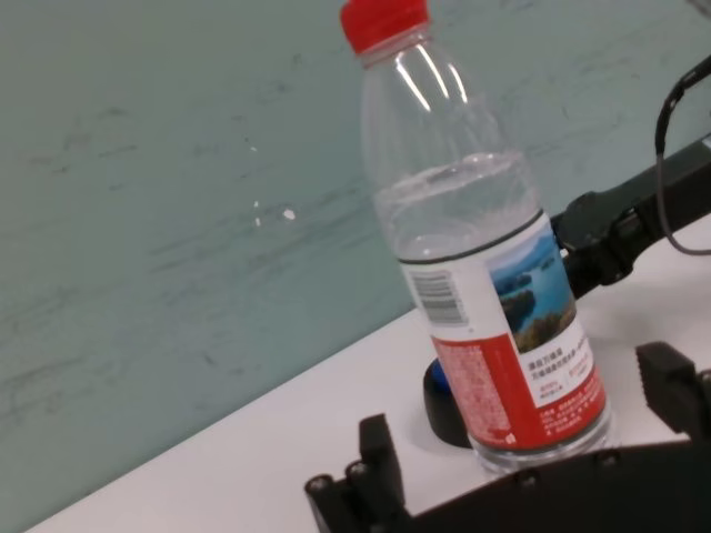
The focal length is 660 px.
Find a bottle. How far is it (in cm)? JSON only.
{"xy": [468, 232], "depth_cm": 25.2}
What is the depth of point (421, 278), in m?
0.268
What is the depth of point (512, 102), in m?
0.625
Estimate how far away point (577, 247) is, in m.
0.356
